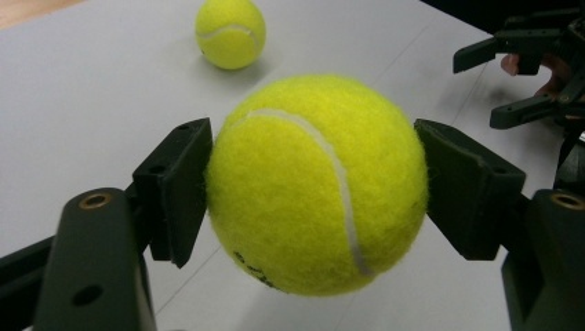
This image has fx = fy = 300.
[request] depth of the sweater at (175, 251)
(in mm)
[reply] No sweater in view, so I can't say.
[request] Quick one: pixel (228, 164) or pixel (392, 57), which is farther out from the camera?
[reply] pixel (392, 57)
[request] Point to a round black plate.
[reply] This image doesn't seem to have a round black plate in it.
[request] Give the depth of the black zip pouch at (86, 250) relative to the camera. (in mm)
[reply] I don't see the black zip pouch anywhere in the frame.
